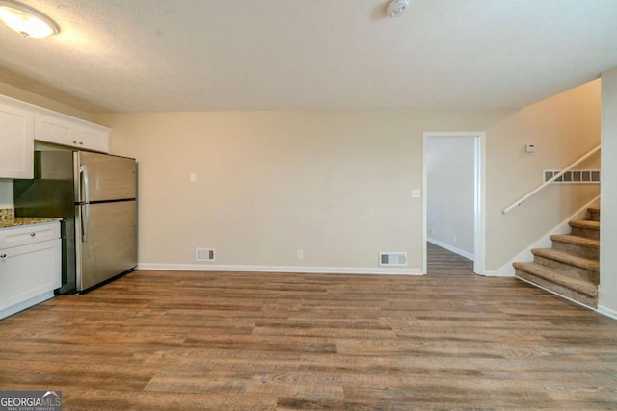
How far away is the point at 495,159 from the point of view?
3613 millimetres

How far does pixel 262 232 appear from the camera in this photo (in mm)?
3816

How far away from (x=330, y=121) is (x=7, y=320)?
415cm

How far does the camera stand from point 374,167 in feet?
12.2

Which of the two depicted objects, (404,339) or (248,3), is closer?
(248,3)

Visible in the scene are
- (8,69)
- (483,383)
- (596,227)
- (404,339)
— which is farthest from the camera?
(596,227)

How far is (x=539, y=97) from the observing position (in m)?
3.21

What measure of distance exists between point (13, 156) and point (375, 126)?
14.0ft

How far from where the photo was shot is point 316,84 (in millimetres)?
2814

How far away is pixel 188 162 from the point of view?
383 centimetres

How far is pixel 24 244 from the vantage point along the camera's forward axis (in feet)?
8.17

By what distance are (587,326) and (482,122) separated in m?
2.68

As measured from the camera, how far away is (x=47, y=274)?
2705 millimetres

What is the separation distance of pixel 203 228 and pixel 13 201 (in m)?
2.07

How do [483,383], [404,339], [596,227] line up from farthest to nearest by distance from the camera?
[596,227] → [404,339] → [483,383]

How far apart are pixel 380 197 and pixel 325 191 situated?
0.83m

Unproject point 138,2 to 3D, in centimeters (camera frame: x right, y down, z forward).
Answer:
(-111, -133, 162)

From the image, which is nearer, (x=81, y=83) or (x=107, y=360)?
(x=107, y=360)

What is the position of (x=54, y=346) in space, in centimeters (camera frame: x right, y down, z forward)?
(-197, 109, 193)

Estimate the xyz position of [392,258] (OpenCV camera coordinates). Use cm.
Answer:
(126, 79, 372)

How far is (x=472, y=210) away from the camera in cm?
462

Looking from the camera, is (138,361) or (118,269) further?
(118,269)

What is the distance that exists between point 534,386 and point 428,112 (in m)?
3.29
